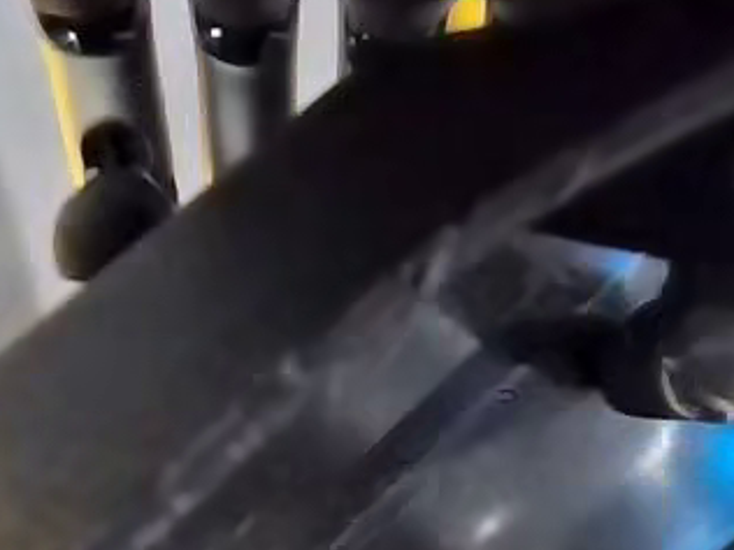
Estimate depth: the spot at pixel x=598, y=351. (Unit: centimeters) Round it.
about 10 centimeters

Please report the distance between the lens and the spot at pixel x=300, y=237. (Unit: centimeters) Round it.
about 6 centimeters

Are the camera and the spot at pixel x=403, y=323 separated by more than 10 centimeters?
no

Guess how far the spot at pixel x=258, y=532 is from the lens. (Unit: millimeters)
about 82 millimeters

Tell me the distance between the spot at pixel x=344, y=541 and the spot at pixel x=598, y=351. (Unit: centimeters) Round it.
about 5 centimeters

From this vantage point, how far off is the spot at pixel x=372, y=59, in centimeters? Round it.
about 7 centimeters

